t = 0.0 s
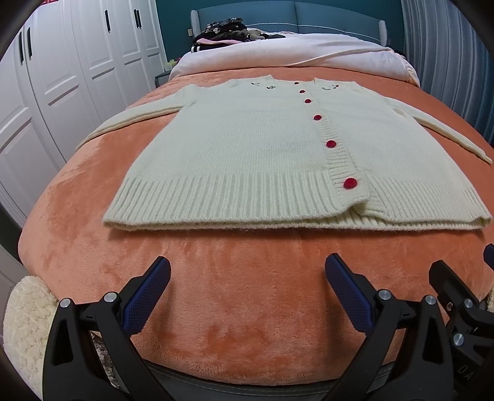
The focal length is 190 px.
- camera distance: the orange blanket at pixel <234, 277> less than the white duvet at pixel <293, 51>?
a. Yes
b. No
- a
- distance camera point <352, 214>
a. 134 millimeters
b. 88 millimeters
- a
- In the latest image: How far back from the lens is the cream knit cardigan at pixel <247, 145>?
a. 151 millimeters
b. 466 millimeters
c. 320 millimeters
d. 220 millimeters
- d
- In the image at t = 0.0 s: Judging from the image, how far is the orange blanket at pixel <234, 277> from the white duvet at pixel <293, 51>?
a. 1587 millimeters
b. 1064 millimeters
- b
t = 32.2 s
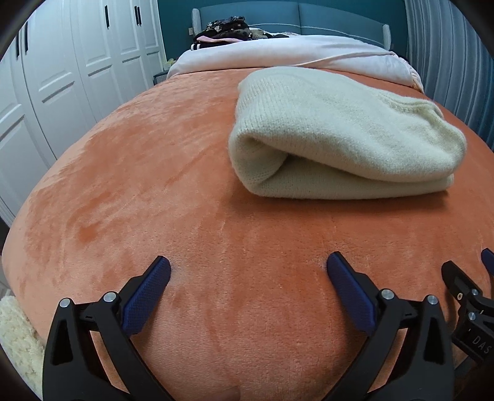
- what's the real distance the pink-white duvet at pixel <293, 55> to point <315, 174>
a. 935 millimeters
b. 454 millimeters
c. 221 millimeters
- a
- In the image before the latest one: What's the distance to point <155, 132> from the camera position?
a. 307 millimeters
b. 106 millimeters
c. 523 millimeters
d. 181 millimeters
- a
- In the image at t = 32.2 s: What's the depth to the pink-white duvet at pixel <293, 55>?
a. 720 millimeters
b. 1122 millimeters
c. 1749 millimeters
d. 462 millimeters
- a
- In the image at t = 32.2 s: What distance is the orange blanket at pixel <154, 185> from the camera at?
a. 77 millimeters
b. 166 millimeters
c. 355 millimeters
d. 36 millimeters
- b
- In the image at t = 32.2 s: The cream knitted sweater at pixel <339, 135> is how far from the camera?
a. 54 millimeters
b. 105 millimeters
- b
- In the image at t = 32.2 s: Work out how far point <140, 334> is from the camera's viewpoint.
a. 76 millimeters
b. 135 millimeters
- a
